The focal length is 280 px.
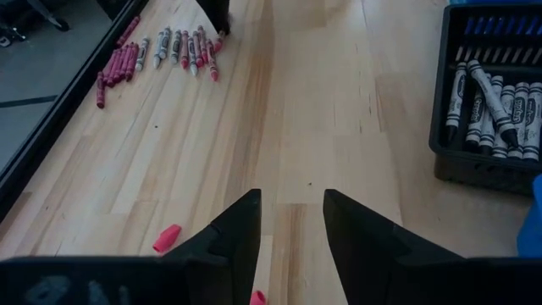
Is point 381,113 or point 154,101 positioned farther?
point 154,101

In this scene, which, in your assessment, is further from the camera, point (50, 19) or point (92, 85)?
point (50, 19)

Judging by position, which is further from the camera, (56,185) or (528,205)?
(56,185)

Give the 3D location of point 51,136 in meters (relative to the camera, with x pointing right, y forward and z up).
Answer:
(-0.277, 0.339, 0.023)

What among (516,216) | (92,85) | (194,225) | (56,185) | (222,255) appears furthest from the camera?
(92,85)

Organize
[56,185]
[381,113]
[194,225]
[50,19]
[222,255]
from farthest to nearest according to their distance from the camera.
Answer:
[50,19] → [56,185] → [381,113] → [194,225] → [222,255]

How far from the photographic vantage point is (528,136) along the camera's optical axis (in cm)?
19.4

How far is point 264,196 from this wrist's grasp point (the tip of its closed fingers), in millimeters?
122

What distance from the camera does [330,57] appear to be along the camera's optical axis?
31.0cm

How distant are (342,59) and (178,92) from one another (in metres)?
0.200

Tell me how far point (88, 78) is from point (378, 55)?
0.397 metres

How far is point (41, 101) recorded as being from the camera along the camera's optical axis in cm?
210.6

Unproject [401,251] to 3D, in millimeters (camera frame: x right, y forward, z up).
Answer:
(29, 61, -21)

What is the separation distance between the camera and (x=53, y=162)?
0.320 meters

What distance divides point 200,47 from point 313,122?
21.8 cm

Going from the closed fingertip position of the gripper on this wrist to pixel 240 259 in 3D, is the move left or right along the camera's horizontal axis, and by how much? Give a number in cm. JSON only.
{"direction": "left", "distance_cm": 1.8}

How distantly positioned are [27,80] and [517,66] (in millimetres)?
3213

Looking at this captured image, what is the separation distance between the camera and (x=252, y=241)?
0.080 meters

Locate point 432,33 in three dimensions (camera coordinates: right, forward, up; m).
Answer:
(0.172, 0.293, 0.131)

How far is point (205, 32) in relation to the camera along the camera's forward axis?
0.407 metres

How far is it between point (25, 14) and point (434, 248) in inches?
165.66

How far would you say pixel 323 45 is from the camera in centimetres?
32.4

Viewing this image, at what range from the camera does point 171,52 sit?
1.294 ft

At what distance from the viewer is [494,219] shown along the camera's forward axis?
178 mm

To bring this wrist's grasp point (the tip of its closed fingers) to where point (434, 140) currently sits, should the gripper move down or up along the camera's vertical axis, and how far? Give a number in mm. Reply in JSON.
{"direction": "up", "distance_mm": 28}

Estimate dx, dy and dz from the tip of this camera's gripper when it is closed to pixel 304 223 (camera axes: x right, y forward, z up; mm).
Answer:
(14, 98, -33)

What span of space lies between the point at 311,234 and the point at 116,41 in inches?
17.78
